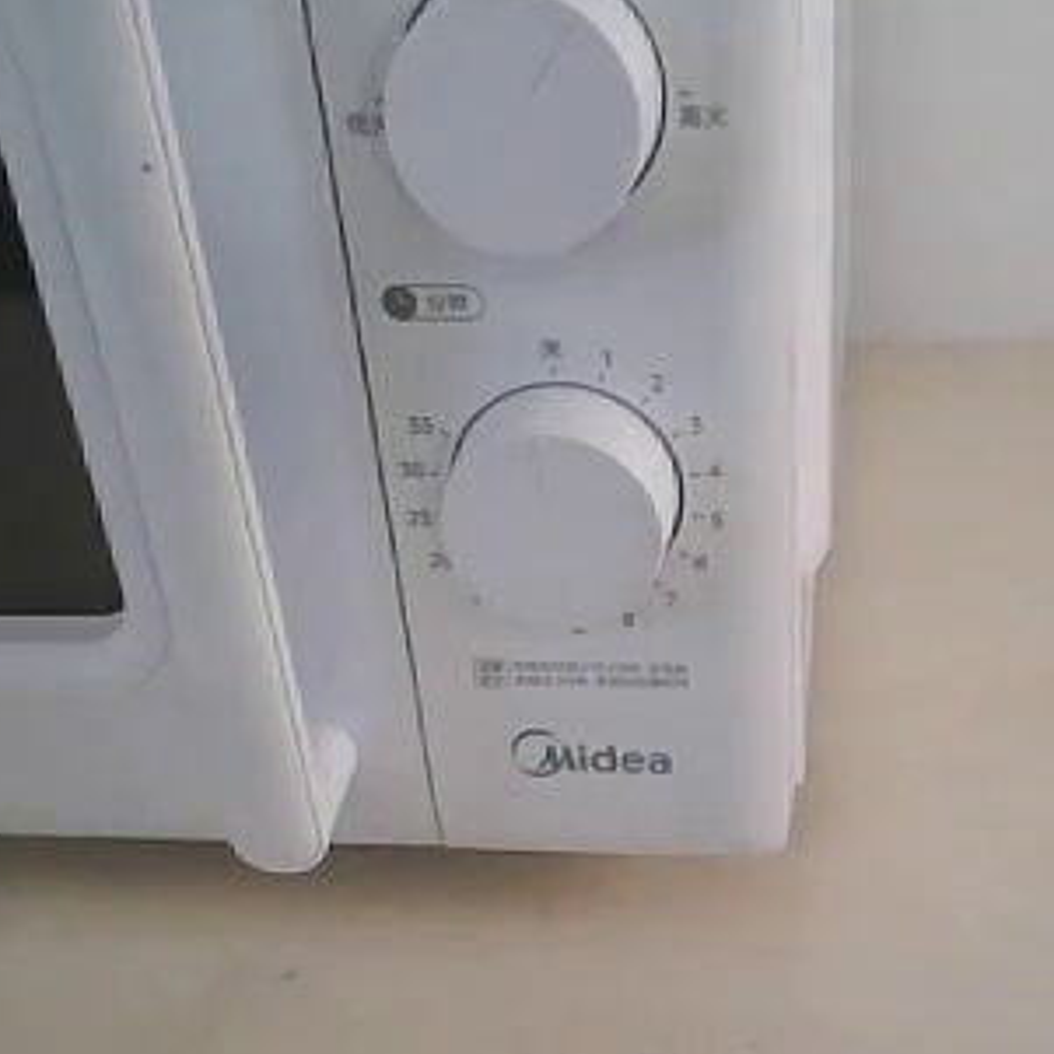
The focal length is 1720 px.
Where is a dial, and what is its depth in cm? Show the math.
Location: (565, 512)
Edges: (520, 628), (599, 392)
Size in the image = √((599 − 520)² + (628 − 392)²) = 249 px
True size ≈ 5.0 cm
Depth = focal length × true size / size in the image = 1720 × 5.0 / 249 = 34.5 cm
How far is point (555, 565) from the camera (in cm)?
33.4
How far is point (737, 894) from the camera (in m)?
0.407
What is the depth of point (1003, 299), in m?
0.651
